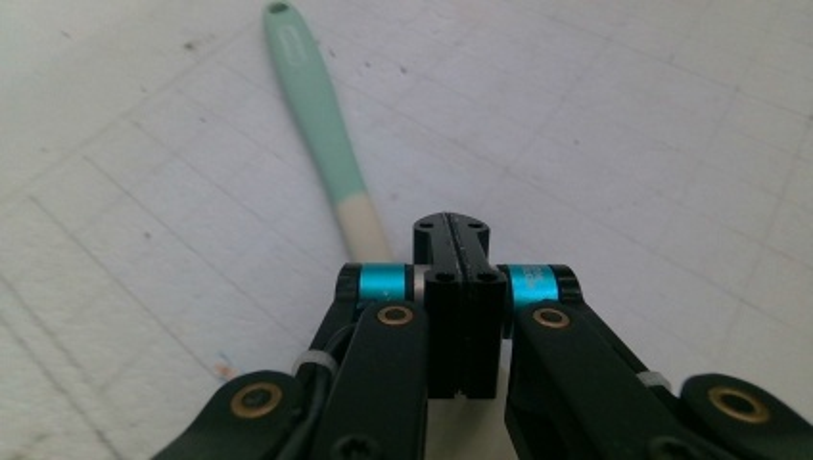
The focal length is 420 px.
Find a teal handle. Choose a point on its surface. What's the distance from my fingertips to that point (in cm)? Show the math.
Where the fingertips would meet: at (442, 257), depth ≈ 11.4 cm
Teal handle: at (300, 68), depth ≈ 16.0 cm
Ahead = object depth − fingertip depth = 16.0 − 11.4 = 4.6 cm
Right of the fingertips ≈ -5.1 cm
Down from the fingertips ≈ -7.0 cm
Total distance = √(ahead² + right² + down²) = √(4.6² + (-5.1)² + (-7.0)²) = 9.8 cm
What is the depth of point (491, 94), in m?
0.151
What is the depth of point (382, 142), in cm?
14.2
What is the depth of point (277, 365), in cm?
10.6
